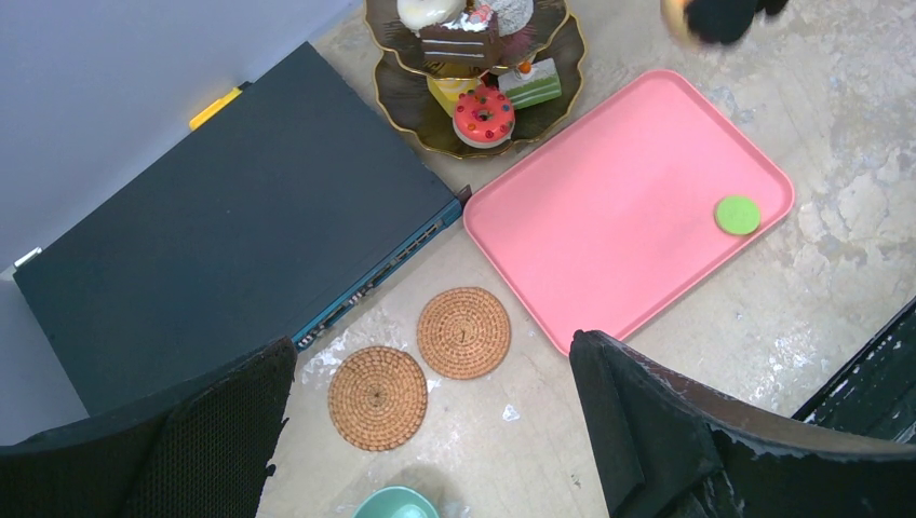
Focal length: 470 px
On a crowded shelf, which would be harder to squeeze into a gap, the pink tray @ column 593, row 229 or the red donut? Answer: the pink tray
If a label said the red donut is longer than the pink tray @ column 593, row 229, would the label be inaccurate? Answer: yes
